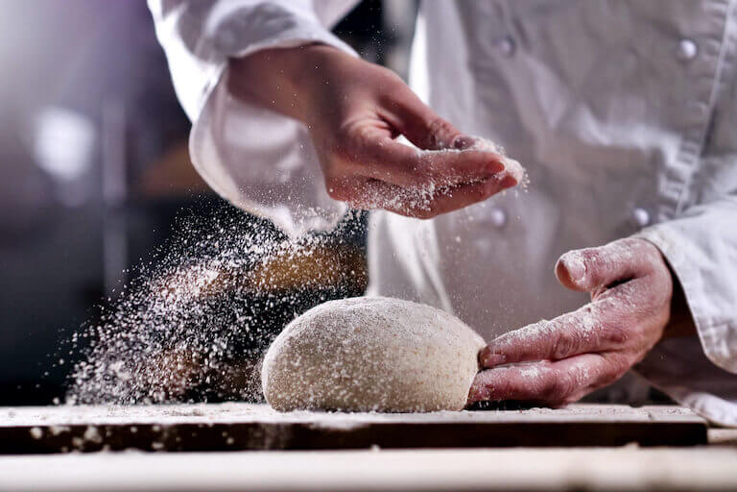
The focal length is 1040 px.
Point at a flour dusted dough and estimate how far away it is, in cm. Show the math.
Pixel: (372, 357)
Opposite edges: (263, 365), (476, 354)
Size in pixels = √((476 - 263)² + (365 - 354)²) = 213 px
Actual size ≈ 15.5 cm
Distance = focal length × actual size / size in pixels = 1040 × 15.5 / 213 = 75.7 cm
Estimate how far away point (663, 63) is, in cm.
94.9
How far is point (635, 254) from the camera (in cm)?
84.8
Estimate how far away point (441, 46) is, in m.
1.026
